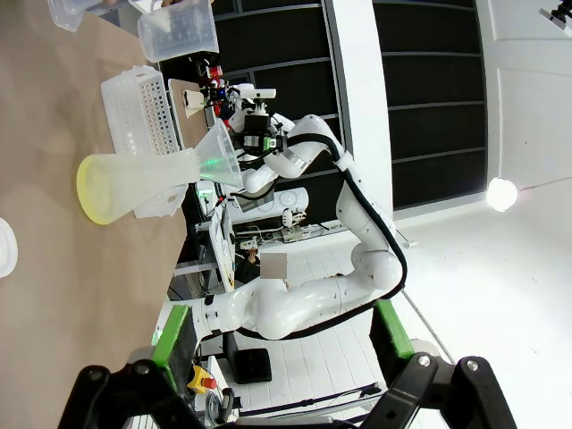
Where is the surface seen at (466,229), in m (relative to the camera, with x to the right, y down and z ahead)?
(3.078, 0.142, 4.878)

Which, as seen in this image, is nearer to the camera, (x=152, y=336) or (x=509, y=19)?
(x=152, y=336)

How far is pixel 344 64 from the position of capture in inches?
164.75

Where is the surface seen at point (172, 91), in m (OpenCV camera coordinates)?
(-0.590, -0.687, 1.558)

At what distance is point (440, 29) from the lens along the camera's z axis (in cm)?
430.8

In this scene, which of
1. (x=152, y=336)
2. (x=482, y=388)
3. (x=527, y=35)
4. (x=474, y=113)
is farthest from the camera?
(x=474, y=113)

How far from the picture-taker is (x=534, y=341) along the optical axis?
2.605 m

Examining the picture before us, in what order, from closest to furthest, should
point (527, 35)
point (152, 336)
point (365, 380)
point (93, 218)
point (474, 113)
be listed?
1. point (93, 218)
2. point (152, 336)
3. point (365, 380)
4. point (527, 35)
5. point (474, 113)

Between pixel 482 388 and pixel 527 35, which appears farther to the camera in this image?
pixel 527 35

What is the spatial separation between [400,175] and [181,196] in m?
5.084

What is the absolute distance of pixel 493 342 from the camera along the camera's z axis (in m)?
2.839

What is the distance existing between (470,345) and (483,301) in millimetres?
752

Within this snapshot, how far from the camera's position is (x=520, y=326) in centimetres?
287.9

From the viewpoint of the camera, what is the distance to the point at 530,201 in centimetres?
459.8

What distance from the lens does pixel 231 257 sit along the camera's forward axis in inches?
96.88

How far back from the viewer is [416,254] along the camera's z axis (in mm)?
4585

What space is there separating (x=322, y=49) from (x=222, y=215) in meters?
3.203

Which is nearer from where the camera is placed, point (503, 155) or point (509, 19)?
point (509, 19)

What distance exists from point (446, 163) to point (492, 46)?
8.051ft

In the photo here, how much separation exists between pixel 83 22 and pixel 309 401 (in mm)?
1620

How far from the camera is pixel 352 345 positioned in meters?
3.177

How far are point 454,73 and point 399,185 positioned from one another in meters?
2.258

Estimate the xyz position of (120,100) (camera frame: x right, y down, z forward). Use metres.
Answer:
(-0.284, -0.208, 0.484)
